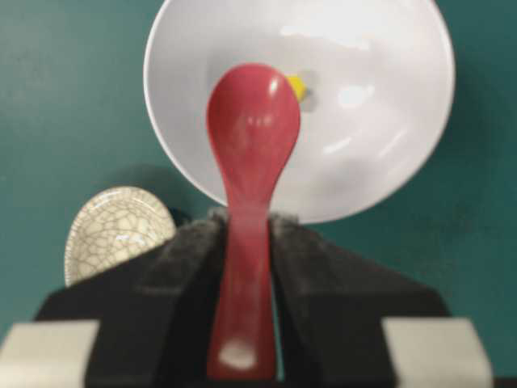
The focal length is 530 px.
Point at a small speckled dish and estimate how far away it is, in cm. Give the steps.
Location: (124, 221)
Edge pixels: (65, 247), (162, 204)
Apparent size = sqrt((162 - 65)^2 + (247 - 204)^2) = 106 px
Physical size ≈ 6.0 cm
Depth = focal length * physical size / apparent size = 530 * 6.0 / 106 = 30.0 cm
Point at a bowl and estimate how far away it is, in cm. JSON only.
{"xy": [372, 61], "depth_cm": 30.1}
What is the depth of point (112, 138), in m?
0.328
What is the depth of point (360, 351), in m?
0.076
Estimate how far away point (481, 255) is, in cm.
30.7
